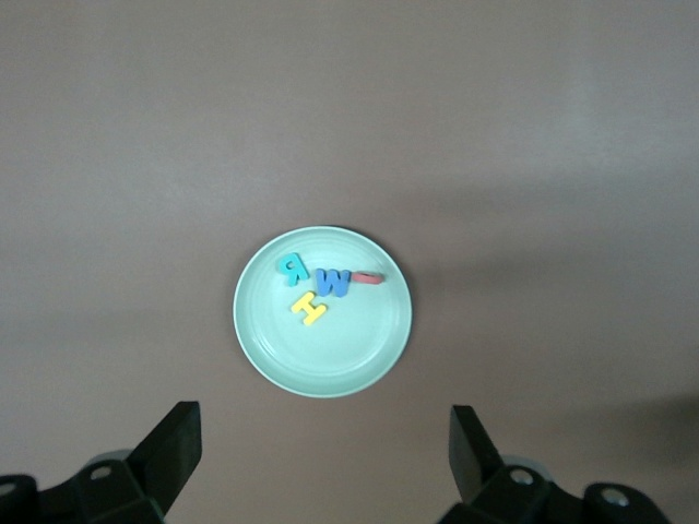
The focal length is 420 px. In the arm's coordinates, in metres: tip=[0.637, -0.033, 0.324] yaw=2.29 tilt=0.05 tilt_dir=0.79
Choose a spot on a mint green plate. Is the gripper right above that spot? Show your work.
Mint green plate: at (328, 356)
Going straight down, the gripper lands at: (342, 281)
Error right in the image ≈ -0.019 m
Error up in the image ≈ -0.092 m
Image right, in the arm's axes = (cos(yaw), sin(yaw)) = (cos(2.29), sin(2.29)) = (-0.659, 0.752)
Image up, in the arm's axes = (-sin(yaw), cos(yaw)) = (-0.752, -0.659)
Move = error right * image right + error up * image up = -0.019 * (-0.659, 0.752) + (-0.092) * (-0.752, -0.659) = (0.082, 0.046) m
New position = tip + move = (0.637, -0.033) + (0.082, 0.046) = (0.719, 0.013) m
Distance to move = sqrt(0.082^2 + 0.046^2) = 0.094 m
Lined up (within 0.02 m)? 0.094 >= 0.02, so no
